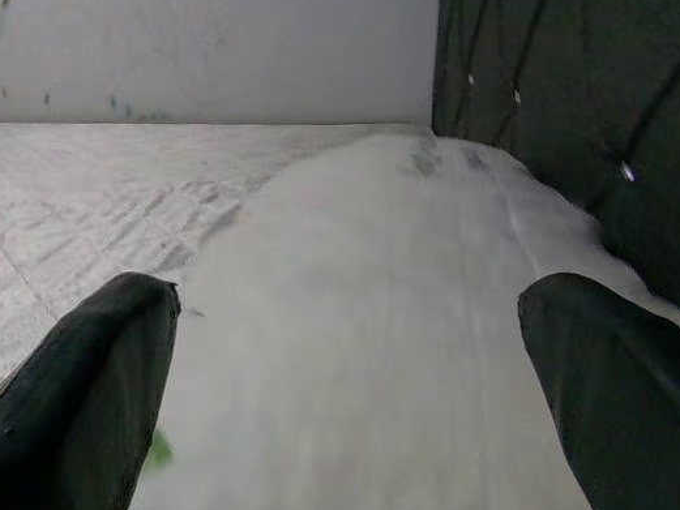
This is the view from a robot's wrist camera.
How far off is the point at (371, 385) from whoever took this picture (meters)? approximately 0.199 m
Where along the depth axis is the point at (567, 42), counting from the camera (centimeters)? approximately 48.7 cm
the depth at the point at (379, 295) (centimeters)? approximately 24.3 cm
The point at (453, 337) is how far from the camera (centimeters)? approximately 21.2 cm
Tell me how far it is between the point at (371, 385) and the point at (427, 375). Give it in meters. approximately 0.021 m
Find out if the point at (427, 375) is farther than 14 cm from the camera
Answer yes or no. yes
